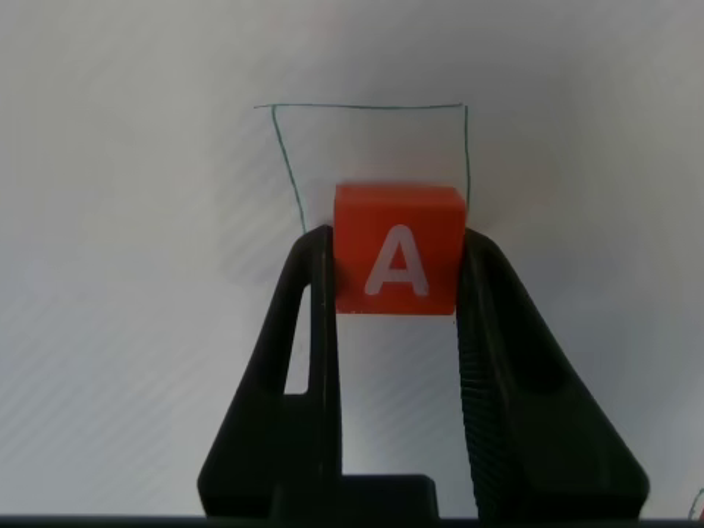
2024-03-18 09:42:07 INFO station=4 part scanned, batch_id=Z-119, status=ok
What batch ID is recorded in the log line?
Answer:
Z-119
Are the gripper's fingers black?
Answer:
Yes, the gripper's fingers are black.
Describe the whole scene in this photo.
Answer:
A black gripper has its two fingers on either side of a red block marked with a white letter A. Below it is a plain whitish surface with thin dark green lines drawn on it, forming part of a box-like outline. A small bit of another drawn mark shows at the bottom right corner.
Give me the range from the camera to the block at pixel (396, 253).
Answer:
11.1 cm.
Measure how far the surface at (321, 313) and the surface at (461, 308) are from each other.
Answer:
3.5 cm.
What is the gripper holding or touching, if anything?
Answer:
A red block with a white letter A
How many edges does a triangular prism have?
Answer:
Nine edges
